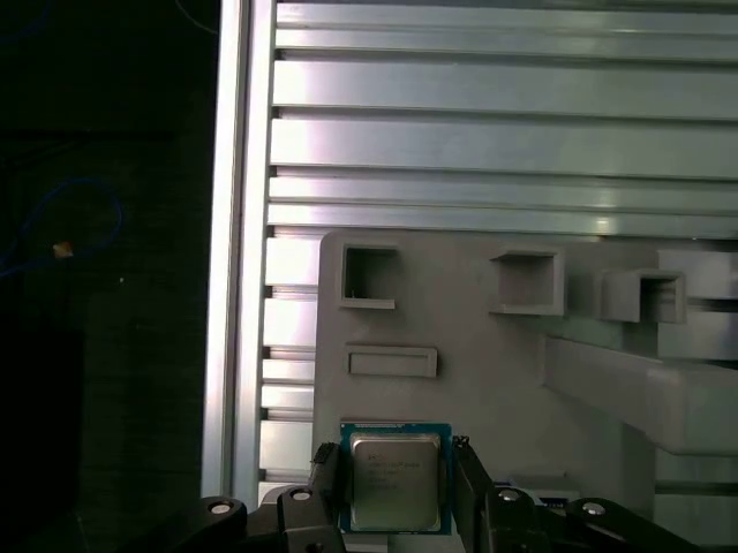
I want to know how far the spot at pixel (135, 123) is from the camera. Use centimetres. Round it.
Around 117 centimetres.
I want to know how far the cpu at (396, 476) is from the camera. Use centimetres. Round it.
Around 15 centimetres.
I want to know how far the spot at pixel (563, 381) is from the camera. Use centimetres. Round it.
Around 26 centimetres.
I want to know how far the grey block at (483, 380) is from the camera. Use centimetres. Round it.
Around 29 centimetres.
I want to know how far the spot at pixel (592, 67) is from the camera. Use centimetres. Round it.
Around 30 centimetres.
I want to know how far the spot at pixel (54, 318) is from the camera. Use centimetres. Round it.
Around 115 centimetres.
